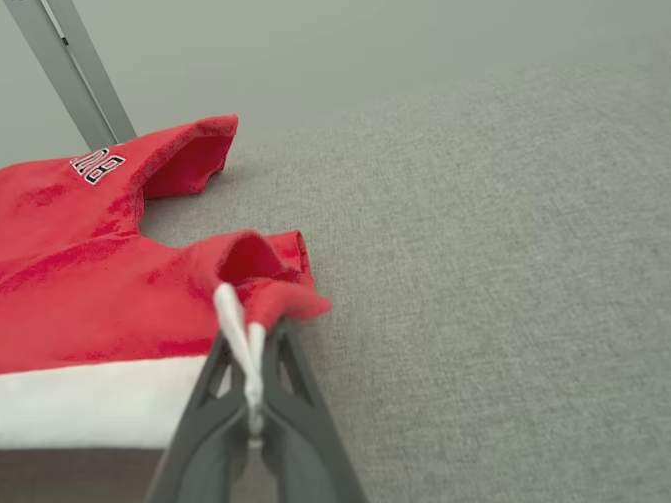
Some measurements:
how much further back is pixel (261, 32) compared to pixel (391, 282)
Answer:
40.6 centimeters.
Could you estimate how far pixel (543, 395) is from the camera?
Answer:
It's about 16.6 centimeters away.
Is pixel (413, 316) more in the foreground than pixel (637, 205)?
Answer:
Yes
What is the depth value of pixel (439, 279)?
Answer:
Roughly 21.0 centimeters.
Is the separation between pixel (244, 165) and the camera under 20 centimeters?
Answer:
No
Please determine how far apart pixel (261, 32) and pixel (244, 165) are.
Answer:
Approximately 36.8 centimeters.
